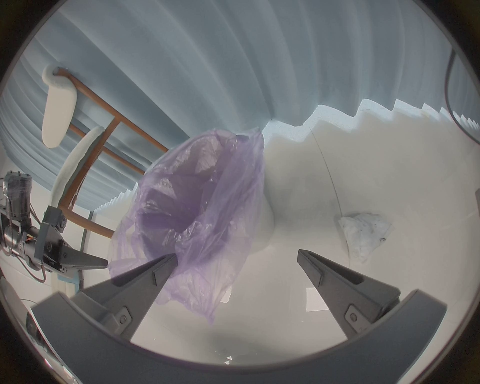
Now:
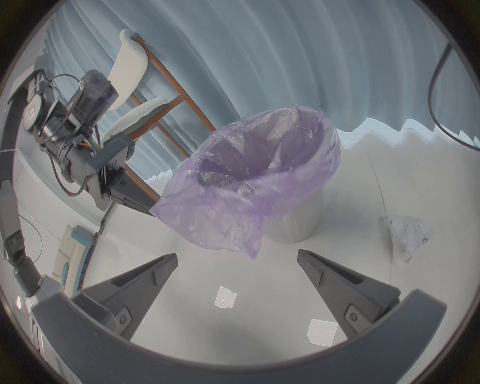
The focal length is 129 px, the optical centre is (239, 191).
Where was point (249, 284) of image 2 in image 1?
[223, 297]
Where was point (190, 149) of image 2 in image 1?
[143, 166]
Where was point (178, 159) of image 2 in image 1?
[134, 177]
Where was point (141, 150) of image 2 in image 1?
[95, 177]
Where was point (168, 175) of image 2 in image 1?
[128, 195]
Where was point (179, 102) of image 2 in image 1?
[116, 125]
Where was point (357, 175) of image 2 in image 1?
[309, 173]
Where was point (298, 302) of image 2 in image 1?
[267, 306]
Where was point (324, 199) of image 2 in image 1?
[277, 204]
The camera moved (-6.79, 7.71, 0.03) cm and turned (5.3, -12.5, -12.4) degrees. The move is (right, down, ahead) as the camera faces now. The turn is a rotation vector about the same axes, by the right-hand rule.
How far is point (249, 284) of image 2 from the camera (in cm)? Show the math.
In image 1: (223, 297)
Lens distortion: too large to triangulate
Depth ≈ 27.0 cm
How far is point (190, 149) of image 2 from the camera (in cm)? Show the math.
In image 1: (143, 166)
Lens distortion: too large to triangulate
Depth ≈ 78.3 cm
